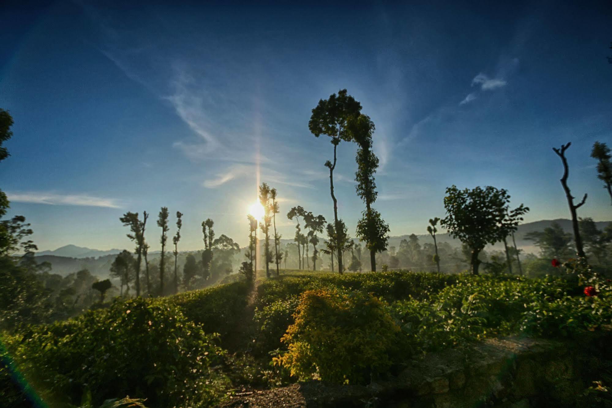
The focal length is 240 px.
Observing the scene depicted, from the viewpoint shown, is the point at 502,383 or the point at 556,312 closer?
the point at 502,383

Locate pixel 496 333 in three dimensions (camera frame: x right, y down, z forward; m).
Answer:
(3.59, 2.45, 4.48)

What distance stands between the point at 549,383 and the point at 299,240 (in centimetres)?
6756

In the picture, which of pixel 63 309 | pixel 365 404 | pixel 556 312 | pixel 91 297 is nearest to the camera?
pixel 365 404

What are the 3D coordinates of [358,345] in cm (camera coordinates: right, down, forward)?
(78, 211, 355)

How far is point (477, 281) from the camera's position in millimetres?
8695

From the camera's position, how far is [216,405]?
3.37 metres

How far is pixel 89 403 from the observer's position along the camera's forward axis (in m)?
2.62

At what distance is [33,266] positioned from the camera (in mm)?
45719

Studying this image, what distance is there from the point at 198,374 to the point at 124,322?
58.1 inches

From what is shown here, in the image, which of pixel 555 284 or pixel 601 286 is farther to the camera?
pixel 555 284

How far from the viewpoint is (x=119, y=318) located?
3898 millimetres

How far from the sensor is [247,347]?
860 cm

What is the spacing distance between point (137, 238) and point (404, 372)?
141ft

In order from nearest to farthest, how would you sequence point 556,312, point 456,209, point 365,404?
1. point 365,404
2. point 556,312
3. point 456,209

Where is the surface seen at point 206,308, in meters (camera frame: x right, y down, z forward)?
(-5.11, 5.38, 12.23)

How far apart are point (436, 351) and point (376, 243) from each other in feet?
51.1

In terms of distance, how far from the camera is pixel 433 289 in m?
9.78

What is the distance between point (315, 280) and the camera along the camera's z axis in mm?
15492

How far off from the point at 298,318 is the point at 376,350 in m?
1.45

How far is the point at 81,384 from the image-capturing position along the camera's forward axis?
3.25 meters

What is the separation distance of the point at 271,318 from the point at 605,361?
8.18 m

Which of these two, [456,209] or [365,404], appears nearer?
[365,404]
